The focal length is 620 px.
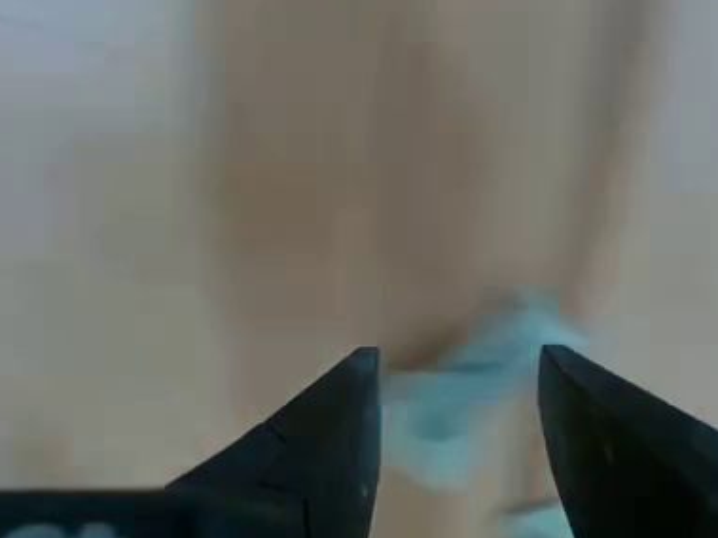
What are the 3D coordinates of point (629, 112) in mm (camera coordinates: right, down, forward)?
(68, -40, 149)

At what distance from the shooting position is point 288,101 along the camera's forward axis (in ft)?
0.46

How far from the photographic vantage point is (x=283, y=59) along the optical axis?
13.6 centimetres

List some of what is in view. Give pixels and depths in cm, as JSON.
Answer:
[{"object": "blurred pale green sachet", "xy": [465, 417], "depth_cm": 17.7}]

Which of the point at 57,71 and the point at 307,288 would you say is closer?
the point at 57,71

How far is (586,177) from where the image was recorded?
15.4 centimetres

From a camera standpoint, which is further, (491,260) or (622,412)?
(491,260)

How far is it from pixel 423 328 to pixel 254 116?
0.227 feet

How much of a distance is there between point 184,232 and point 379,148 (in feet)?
0.16

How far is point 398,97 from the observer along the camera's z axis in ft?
0.46

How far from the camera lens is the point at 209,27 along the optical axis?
13.2 cm

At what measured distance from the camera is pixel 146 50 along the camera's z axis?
0.433 ft

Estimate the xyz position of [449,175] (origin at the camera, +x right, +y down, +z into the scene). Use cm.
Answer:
(2.3, -2.3, 15.0)

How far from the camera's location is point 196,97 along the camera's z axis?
136 millimetres

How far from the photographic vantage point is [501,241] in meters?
0.16

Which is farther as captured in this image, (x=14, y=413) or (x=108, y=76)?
(x=14, y=413)

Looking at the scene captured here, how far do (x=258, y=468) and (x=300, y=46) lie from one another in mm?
99

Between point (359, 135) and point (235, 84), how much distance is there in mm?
29
